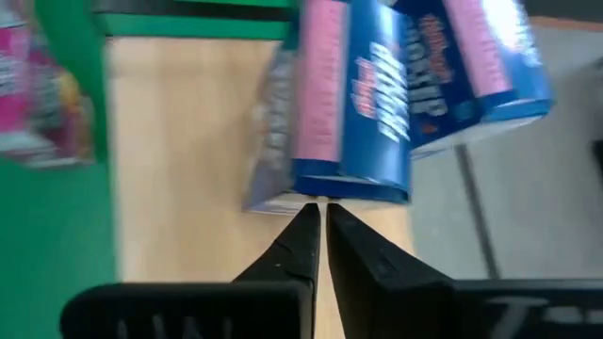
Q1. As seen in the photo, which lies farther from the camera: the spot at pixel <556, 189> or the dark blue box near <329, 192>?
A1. spot at pixel <556, 189>

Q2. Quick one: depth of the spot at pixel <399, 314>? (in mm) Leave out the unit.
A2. 48

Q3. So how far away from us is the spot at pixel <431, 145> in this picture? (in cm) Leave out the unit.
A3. 15.4

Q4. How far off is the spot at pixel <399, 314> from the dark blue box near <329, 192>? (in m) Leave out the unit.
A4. 0.059

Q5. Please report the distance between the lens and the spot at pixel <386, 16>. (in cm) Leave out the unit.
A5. 11.5

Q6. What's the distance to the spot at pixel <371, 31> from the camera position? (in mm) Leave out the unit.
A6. 110

